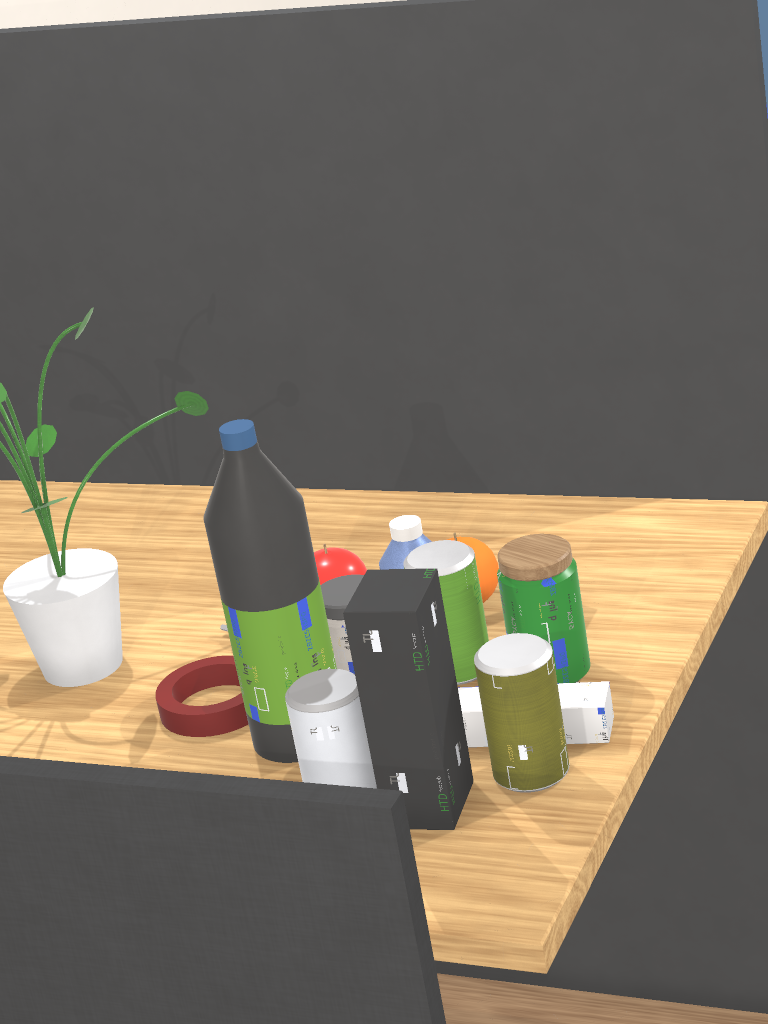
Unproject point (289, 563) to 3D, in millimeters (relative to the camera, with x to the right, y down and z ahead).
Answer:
(-81, 44, 1892)

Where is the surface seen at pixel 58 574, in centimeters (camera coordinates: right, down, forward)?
(-31.7, 6.1, 214.9)

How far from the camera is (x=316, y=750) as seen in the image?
5.992 feet

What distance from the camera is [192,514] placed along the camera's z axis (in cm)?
247.9

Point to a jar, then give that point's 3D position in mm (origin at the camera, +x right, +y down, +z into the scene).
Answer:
[545, 599], at (144, 78, 1961)

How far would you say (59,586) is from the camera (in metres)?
2.132

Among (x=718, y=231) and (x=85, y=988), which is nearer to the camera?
(x=85, y=988)

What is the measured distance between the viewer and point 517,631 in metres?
1.986

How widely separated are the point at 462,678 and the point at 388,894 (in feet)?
2.083

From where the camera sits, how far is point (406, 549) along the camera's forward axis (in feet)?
6.777

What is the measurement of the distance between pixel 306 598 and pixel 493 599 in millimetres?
322

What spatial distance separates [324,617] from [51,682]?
1.195ft

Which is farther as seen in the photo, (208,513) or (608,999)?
(608,999)

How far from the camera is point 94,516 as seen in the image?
2.517 metres

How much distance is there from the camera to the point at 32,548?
246.7cm

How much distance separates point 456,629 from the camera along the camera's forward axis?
2.015 meters

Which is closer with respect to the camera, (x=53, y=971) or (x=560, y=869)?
(x=53, y=971)

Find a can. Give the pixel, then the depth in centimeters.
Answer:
(522,712), 182.6 centimeters

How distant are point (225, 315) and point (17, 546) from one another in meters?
0.352
